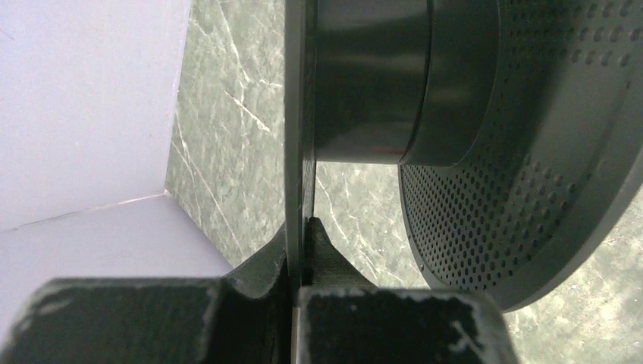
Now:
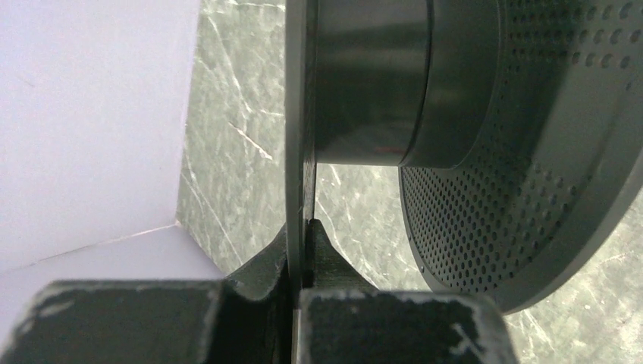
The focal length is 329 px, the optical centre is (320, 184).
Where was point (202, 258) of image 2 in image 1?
[192, 230]
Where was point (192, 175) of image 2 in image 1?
[183, 144]
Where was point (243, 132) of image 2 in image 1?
[240, 102]
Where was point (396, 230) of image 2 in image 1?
[394, 208]
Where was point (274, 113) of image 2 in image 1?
[274, 84]
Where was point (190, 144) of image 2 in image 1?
[182, 112]
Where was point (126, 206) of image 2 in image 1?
[113, 173]
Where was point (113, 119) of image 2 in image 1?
[101, 81]
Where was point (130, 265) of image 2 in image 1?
[118, 233]
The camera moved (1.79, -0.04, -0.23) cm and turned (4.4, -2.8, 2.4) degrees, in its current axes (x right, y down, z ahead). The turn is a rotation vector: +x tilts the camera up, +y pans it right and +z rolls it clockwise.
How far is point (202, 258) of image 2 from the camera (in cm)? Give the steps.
Same point in image 1: (192, 230)
Lens distortion: small
With the camera's turn undone = (192, 230) rotated by (-4.4, 2.8, -2.4) degrees = (211, 260)
Parallax in x = 211 - 202 = 9 px, too small to triangulate
Estimated depth ≈ 65.7 cm
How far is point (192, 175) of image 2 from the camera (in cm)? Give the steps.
Same point in image 1: (183, 144)
Lens distortion: small
With the camera's turn undone = (183, 144) rotated by (-4.4, 2.8, -2.4) degrees = (201, 175)
Parallax in x = 201 - 192 = 9 px, too small to triangulate
Estimated depth ≈ 61.4 cm
